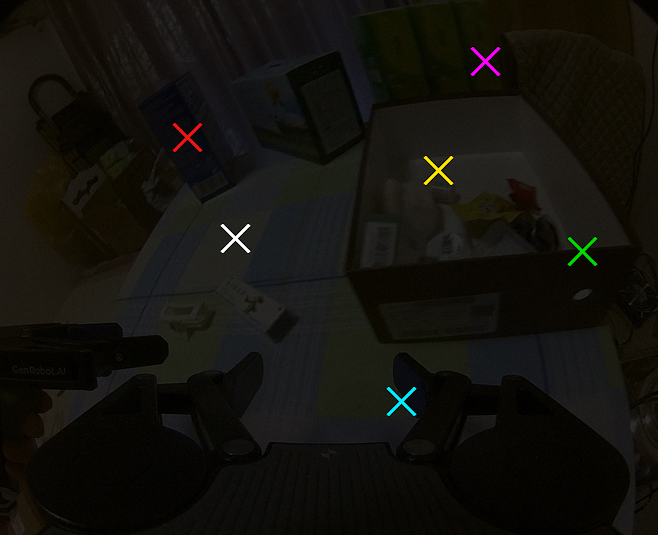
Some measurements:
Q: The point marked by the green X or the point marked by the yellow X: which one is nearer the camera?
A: point marked by the green X
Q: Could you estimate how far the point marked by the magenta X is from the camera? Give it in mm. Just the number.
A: 391
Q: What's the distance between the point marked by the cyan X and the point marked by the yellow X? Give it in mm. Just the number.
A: 363
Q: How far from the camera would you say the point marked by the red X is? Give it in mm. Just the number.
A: 530
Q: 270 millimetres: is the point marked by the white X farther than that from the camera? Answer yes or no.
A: yes
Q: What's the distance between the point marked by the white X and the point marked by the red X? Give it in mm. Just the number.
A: 254
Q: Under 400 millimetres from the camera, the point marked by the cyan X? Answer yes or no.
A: yes
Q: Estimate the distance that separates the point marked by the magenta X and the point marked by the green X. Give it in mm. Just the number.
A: 456
